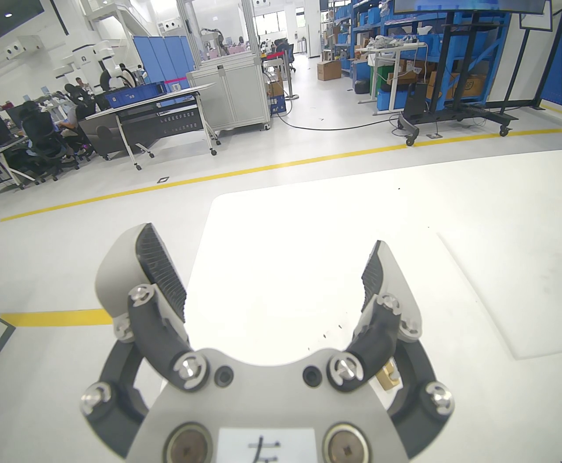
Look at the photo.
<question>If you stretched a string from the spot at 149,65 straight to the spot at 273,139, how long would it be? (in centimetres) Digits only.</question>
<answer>567.3</answer>
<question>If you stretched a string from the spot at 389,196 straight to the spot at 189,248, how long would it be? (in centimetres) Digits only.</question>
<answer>135.6</answer>
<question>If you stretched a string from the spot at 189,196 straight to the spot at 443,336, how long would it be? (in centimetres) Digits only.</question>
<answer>206.6</answer>
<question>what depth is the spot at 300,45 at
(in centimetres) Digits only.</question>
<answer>593.1</answer>
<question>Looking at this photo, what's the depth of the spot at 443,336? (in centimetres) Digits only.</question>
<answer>23.7</answer>
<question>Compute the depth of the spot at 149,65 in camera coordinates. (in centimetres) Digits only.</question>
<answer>551.1</answer>
